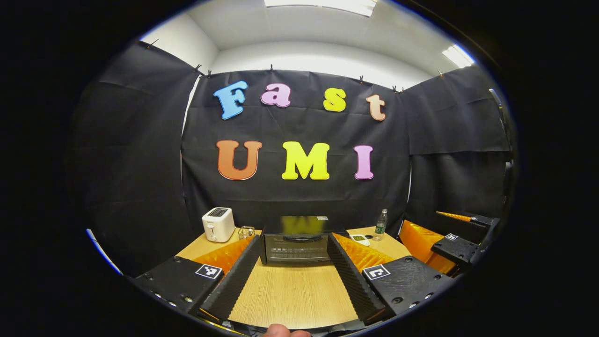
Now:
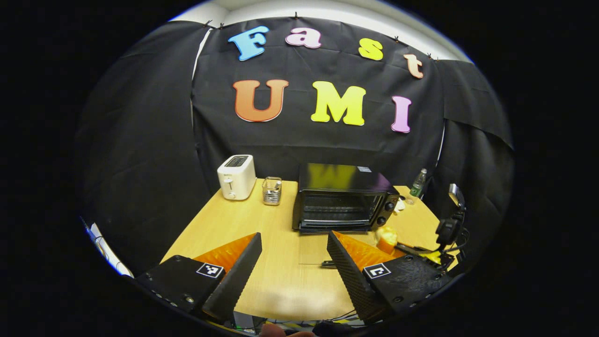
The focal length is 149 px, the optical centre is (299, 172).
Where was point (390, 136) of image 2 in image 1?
[356, 183]
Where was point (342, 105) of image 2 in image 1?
[309, 162]
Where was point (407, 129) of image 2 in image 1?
[370, 175]
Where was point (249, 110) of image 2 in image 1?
[229, 169]
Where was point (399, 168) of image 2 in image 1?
[368, 211]
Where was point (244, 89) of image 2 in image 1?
[226, 148]
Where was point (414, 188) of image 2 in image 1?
[378, 227]
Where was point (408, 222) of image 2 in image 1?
hidden
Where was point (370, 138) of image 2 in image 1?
[335, 189]
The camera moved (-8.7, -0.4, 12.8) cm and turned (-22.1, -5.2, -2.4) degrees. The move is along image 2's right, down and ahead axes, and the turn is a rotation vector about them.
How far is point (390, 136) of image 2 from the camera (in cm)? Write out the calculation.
In image 1: (356, 183)
Lens distortion: too large to triangulate
Estimated depth: about 77.7 cm
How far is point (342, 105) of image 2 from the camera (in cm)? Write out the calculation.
In image 1: (309, 162)
Lens distortion: too large to triangulate
Estimated depth: about 73.7 cm
